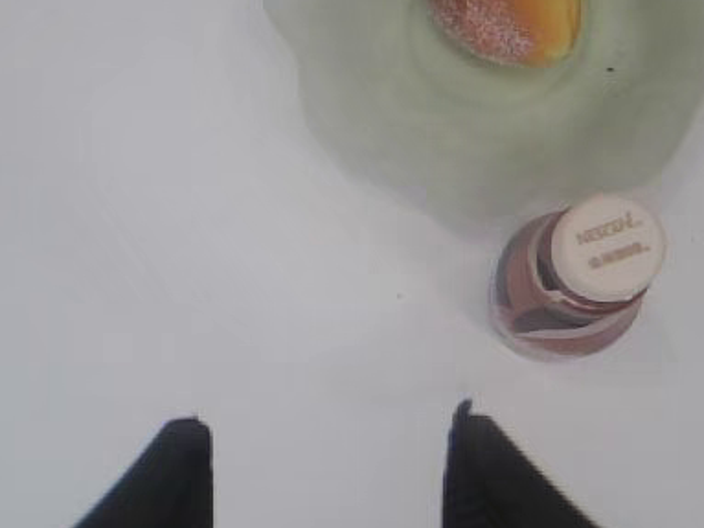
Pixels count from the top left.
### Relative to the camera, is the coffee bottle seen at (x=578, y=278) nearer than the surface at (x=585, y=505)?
Yes.

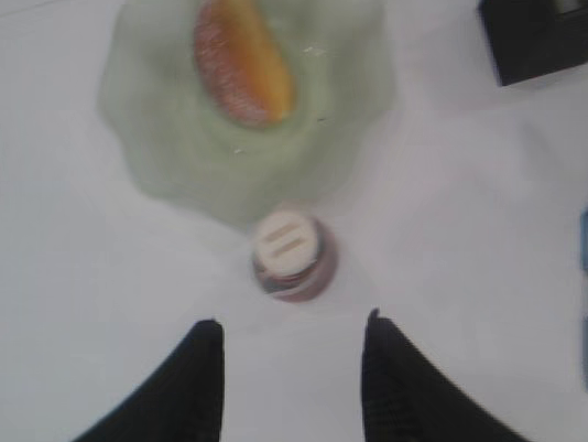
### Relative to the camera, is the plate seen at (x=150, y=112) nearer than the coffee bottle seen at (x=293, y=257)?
No.

